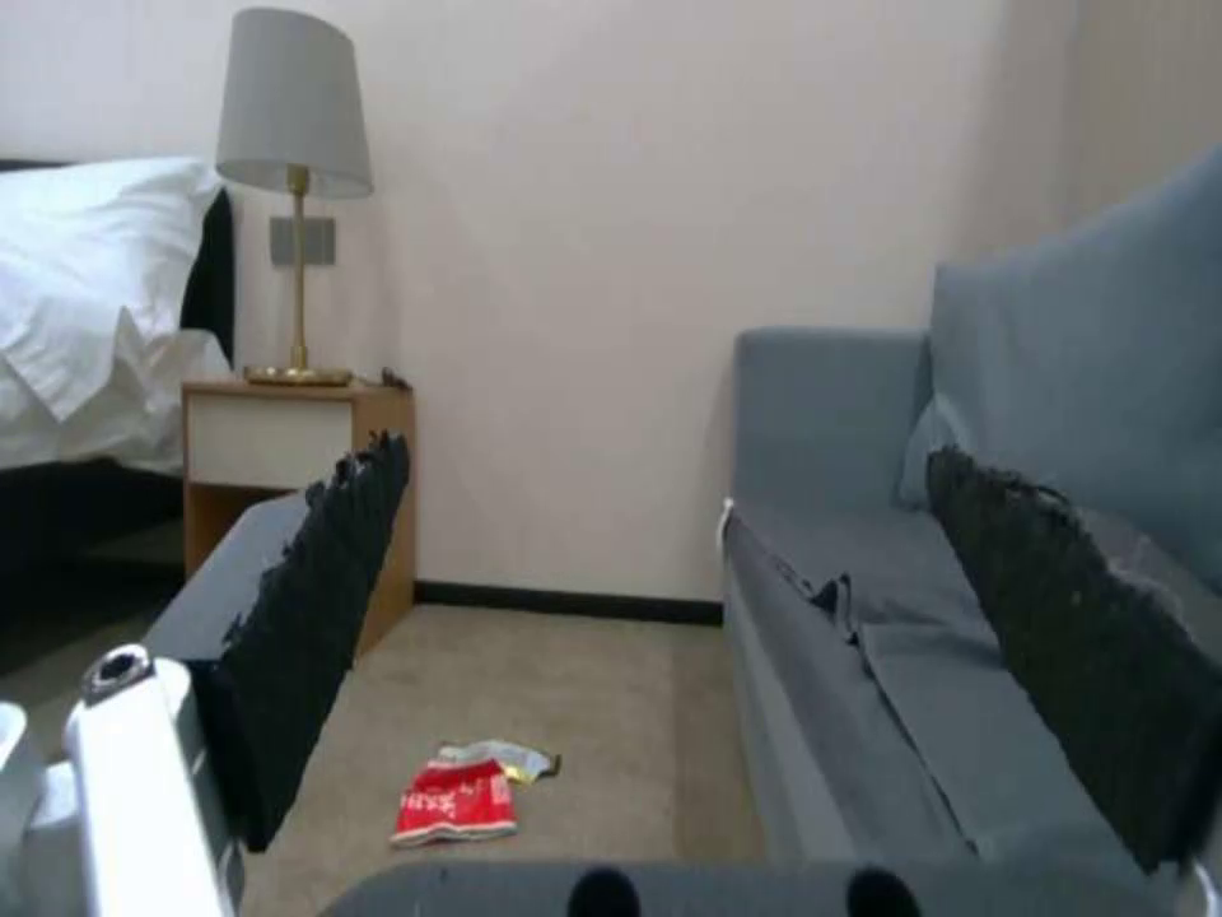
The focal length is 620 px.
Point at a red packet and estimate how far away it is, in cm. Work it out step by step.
Position in the image: (452, 800)
Opposite edges: (400, 805), (510, 794)
Span in pixels = sqrt((510 - 400)**2 + (805 - 794)**2) = 111 px
Physical span ~ 15.6 cm
Distance = focal length * physical span / span in pixels = 620 * 15.6 / 111 = 87.1 cm
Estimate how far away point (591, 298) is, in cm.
161.3
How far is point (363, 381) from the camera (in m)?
1.559
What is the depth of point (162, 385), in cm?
131.7
